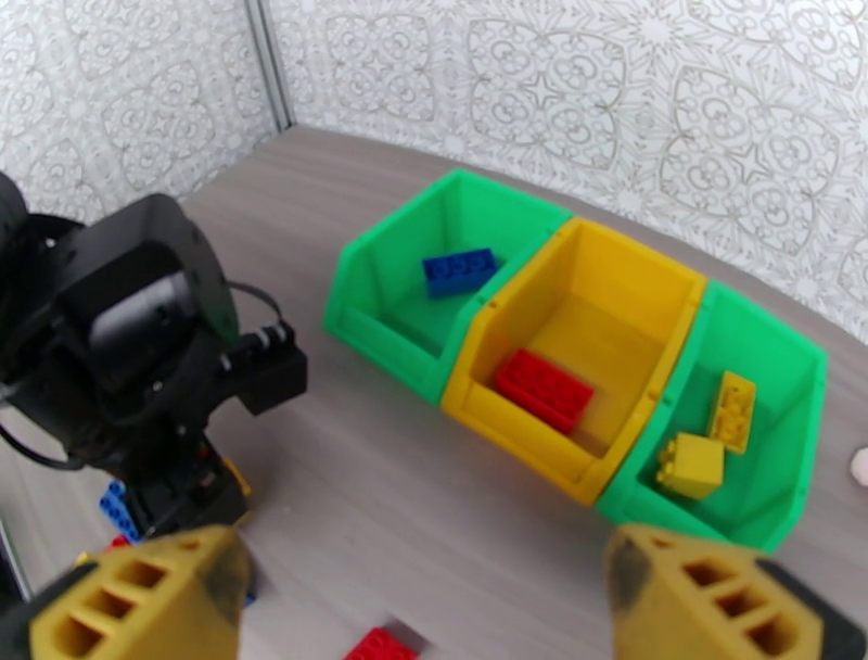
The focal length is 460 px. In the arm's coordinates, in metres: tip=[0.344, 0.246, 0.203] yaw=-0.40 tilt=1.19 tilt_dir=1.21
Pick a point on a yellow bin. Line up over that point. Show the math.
Yellow bin: at (641, 270)
Spot straight below the gripper: (467, 620)
Error right in the image ~ 0.149 m
Error up in the image ~ 0.224 m
Image right, in the arm's axes = (cos(yaw), sin(yaw)) = (cos(-0.40), sin(-0.40)) = (0.921, -0.389)
Image up, in the arm's axes = (-sin(yaw), cos(yaw)) = (0.389, 0.921)
Move = error right * image right + error up * image up = 0.149 * (0.921, -0.389) + 0.224 * (0.389, 0.921) = (0.224, 0.148) m
Goal = tip + move = (0.344, 0.246) + (0.224, 0.148) = (0.568, 0.394) m
Length of the move = sqrt(0.224**2 + 0.148**2) = 0.268 m
Already lined up (within 0.02 m)? 0.268 >= 0.02, so no
